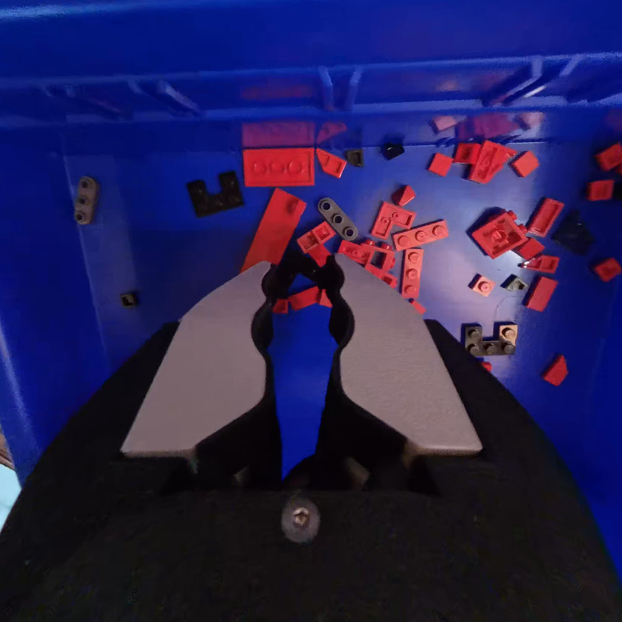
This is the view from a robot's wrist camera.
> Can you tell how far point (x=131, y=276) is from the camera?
6.8 inches, roughly.
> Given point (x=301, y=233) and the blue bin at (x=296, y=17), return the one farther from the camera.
I think point (x=301, y=233).
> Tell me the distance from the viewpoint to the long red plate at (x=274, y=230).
6.2 inches, roughly.
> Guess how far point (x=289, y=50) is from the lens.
Somewhere near 2.6 inches.
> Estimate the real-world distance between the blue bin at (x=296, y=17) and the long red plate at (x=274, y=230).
Around 4.1 inches, point to point.
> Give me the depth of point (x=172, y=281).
Estimated at 6.8 inches.
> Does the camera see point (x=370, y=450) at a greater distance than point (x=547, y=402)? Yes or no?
No.
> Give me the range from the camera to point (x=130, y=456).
2.5 inches or so.
